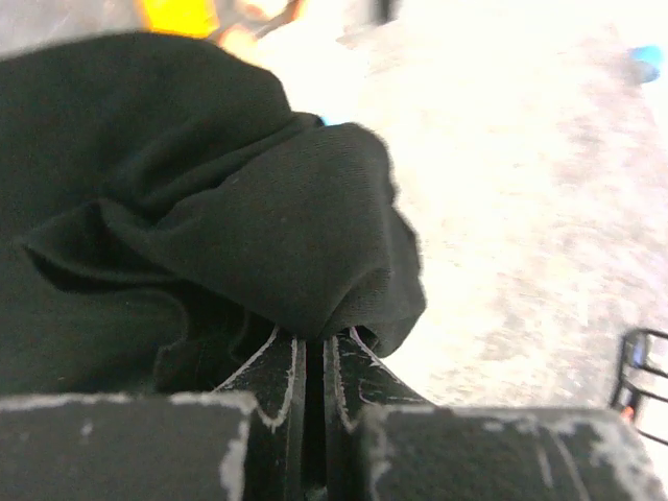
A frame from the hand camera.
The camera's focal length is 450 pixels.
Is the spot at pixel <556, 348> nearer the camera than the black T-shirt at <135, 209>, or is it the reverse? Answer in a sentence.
Of the spot at pixel <556, 348> and the black T-shirt at <135, 209>, the lower depth value goes to the black T-shirt at <135, 209>.
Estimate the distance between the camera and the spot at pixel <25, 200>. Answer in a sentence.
The spot at pixel <25, 200> sits 16.7 cm from the camera.
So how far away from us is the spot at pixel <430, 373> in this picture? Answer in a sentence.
From the viewpoint of this photo, the spot at pixel <430, 373> is 44.3 cm away.
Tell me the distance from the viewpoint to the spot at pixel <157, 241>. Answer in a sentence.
Looking through the camera, the spot at pixel <157, 241> is about 13.2 cm away.
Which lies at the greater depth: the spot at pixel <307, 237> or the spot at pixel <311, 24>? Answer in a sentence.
Of the spot at pixel <307, 237> and the spot at pixel <311, 24>, the camera is farther from the spot at pixel <311, 24>.
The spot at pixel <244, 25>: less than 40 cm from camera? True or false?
true
